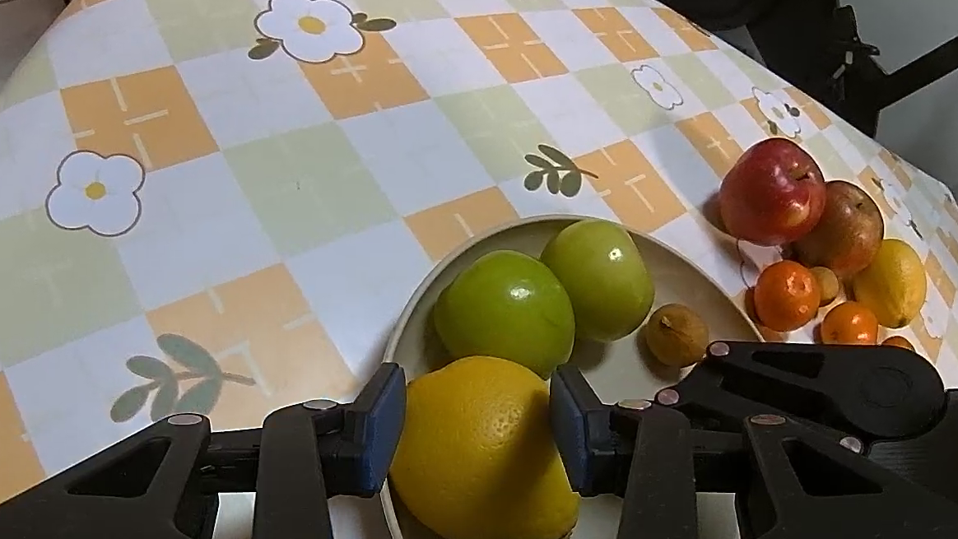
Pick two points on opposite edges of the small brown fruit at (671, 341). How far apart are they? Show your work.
Actual span ≈ 2.6 cm
Edge pixels: (655, 358), (697, 315)
Span in the image = sqrt((697 - 655)^2 + (358 - 315)^2) = 60 px
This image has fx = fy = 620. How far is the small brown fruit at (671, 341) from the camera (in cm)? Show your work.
Depth = focal length * actual span / span in the image = 620 * 2.6 / 60 = 26.9 cm
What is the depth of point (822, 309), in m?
0.353
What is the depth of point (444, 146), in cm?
28.6
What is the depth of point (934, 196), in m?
0.604
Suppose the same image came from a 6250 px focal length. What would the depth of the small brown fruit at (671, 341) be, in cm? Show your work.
Depth = focal length * actual span / span in the image = 6250 * 2.6 / 60 = 270.8 cm
